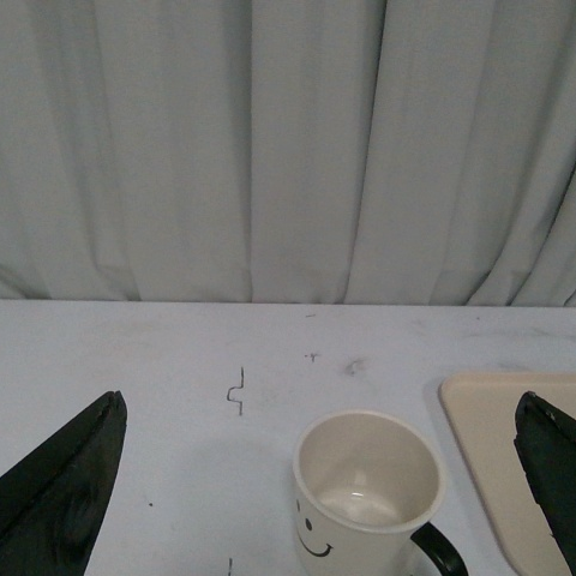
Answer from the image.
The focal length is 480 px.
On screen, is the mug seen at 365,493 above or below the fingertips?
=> below
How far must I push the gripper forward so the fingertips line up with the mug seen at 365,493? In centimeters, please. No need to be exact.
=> 17 cm
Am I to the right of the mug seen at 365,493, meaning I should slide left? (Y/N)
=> N
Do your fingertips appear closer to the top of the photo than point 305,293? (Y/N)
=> N
